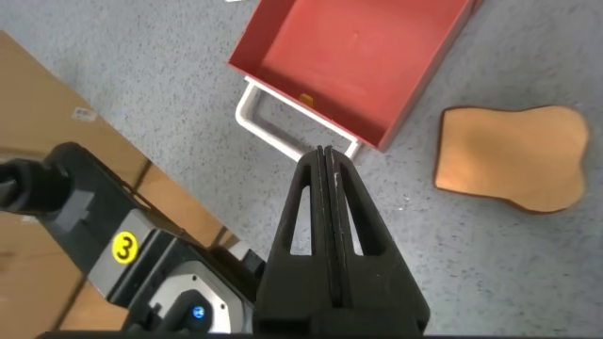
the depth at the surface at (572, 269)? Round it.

27 cm.

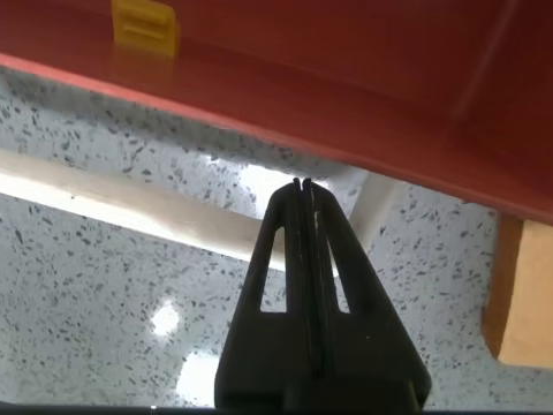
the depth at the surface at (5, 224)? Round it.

18 cm.

